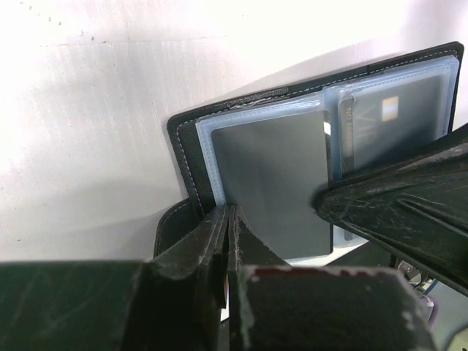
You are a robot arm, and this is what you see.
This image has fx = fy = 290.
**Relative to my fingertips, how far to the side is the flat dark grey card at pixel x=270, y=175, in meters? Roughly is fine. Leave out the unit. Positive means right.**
+0.02

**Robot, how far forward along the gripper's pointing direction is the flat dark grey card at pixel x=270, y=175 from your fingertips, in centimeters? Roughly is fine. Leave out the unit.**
1

